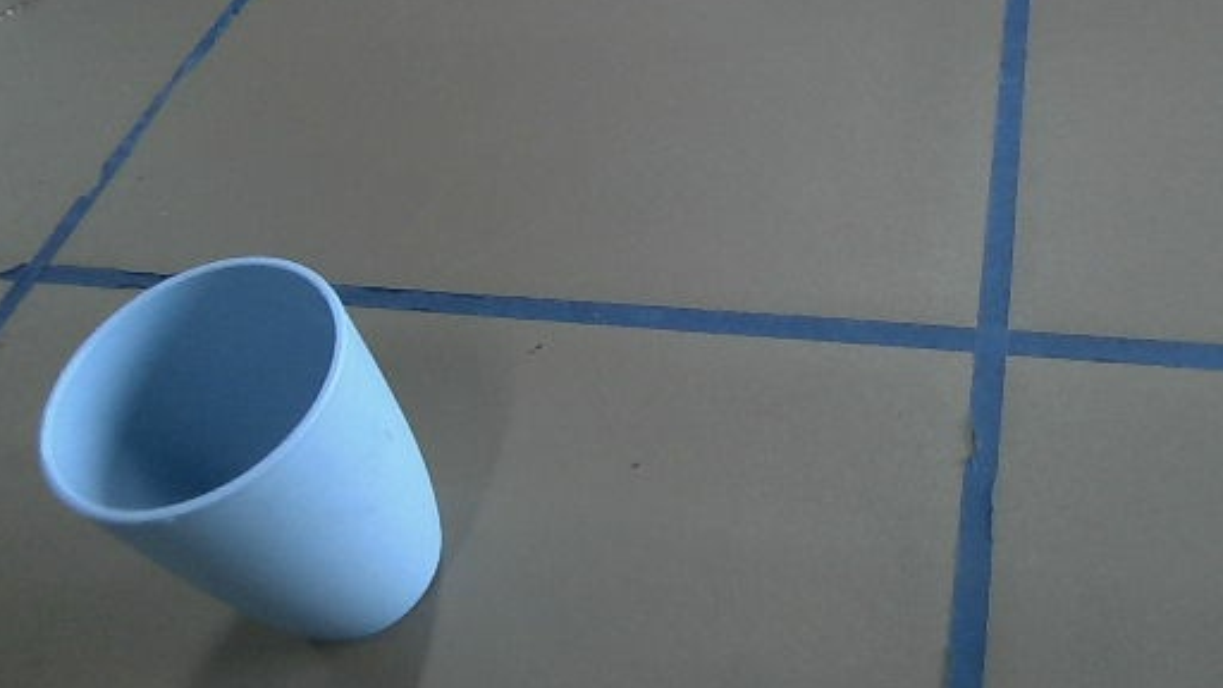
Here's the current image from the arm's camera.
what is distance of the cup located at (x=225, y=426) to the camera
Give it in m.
0.339 m
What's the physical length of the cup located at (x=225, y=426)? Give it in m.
0.116 m
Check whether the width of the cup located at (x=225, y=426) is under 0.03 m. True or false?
False
